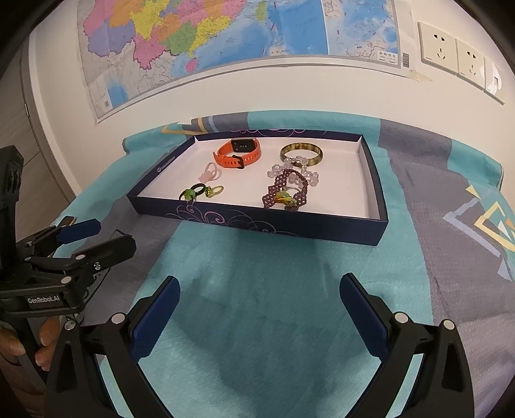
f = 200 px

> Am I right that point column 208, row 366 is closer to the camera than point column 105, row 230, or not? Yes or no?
Yes.
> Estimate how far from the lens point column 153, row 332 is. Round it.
7cm.
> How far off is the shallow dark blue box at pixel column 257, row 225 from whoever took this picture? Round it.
18cm.
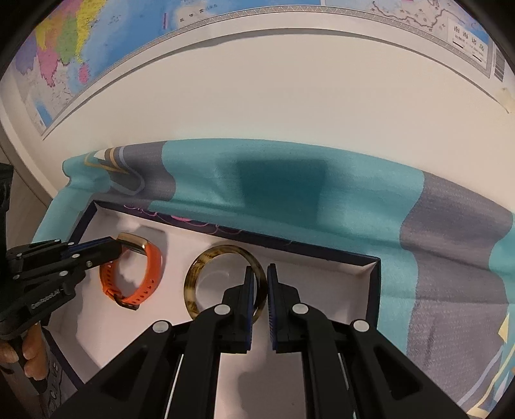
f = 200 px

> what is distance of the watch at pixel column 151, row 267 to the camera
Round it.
13cm.
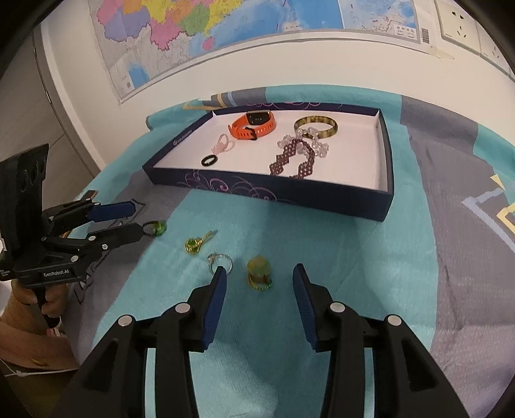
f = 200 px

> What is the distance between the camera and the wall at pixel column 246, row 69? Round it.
32cm.
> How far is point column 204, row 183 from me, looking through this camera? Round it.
20cm.
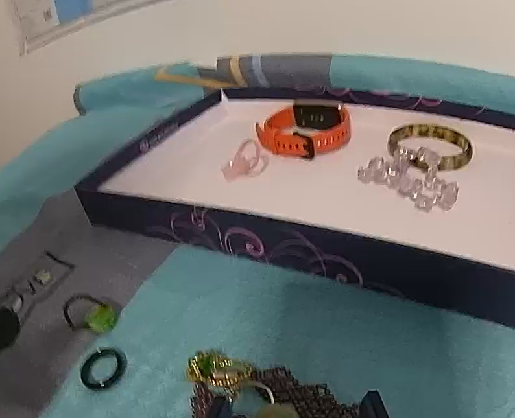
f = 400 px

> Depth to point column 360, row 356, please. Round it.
14cm.
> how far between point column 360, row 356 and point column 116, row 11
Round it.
56cm.
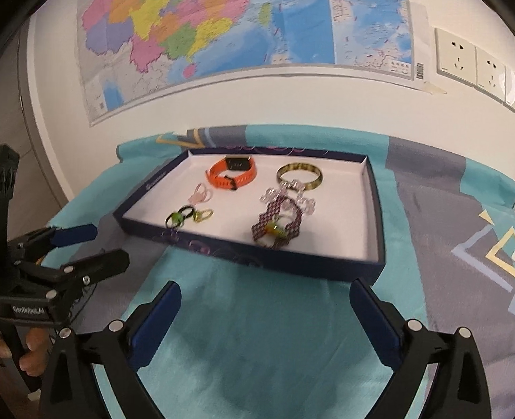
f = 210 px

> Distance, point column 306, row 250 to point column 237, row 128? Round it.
29cm.
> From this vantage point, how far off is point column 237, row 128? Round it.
38cm.
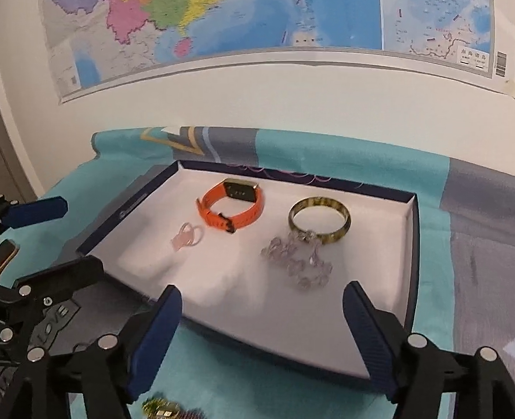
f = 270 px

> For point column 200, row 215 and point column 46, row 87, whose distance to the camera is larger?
Point column 46, row 87.
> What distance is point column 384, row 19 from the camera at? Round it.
21cm.
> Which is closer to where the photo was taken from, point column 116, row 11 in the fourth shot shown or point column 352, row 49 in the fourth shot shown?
Point column 352, row 49 in the fourth shot shown.
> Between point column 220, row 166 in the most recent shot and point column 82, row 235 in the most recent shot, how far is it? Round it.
21cm.
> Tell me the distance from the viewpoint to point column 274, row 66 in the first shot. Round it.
28cm.
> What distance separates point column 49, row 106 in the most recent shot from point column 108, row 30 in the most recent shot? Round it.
46cm.
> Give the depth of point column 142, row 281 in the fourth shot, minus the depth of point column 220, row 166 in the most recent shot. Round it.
-12cm.
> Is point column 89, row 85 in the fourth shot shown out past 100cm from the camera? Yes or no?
No.
